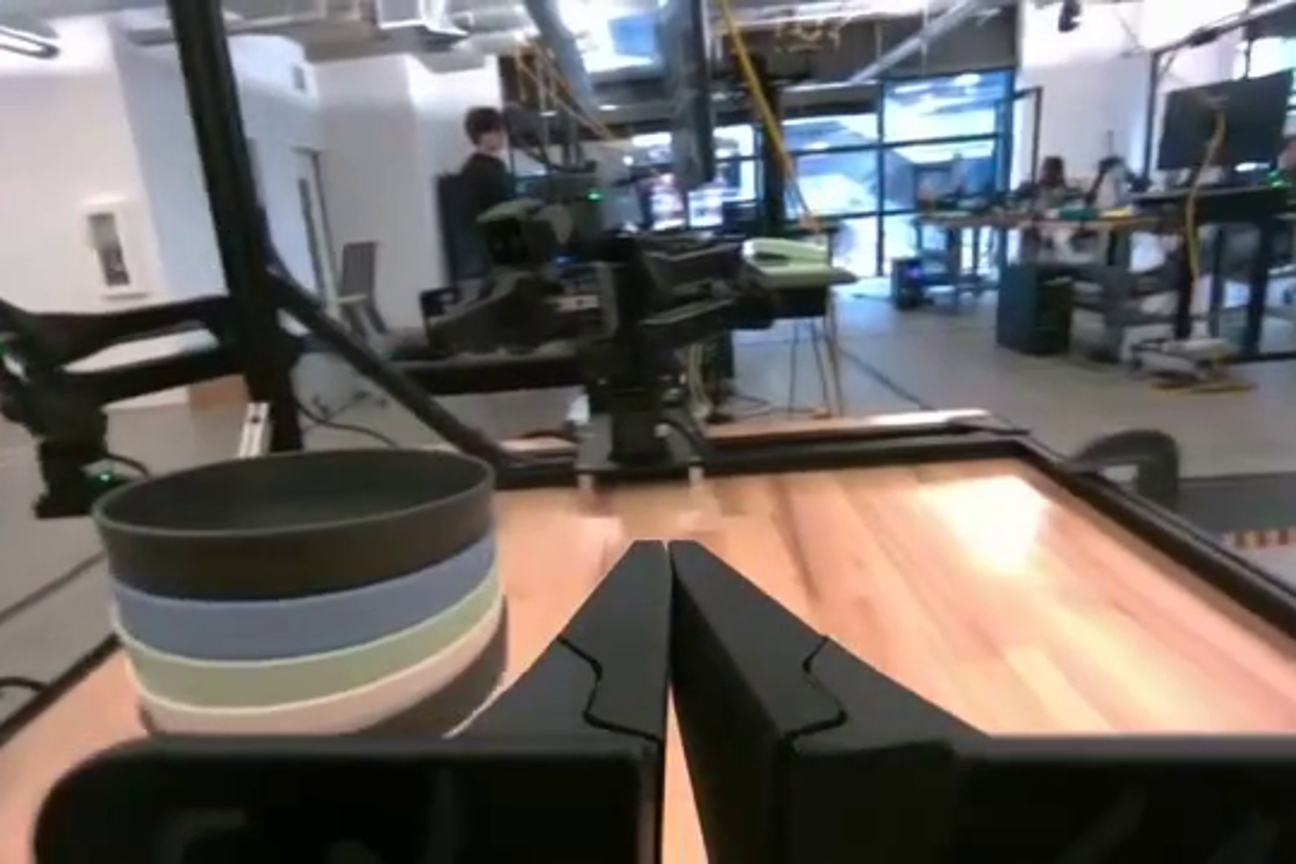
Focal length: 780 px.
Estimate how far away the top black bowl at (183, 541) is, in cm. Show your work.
Actual span ≈ 13.0 cm
Edges: (107, 545), (491, 503)
Span in pixels = √((491 − 107)² + (545 − 503)²) = 386 px
Depth = focal length × actual span ÷ span in pixels = 780 × 13.0 ÷ 386 = 26.3 cm
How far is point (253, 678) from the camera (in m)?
0.25
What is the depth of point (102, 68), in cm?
481.1
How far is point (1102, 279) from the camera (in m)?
4.06
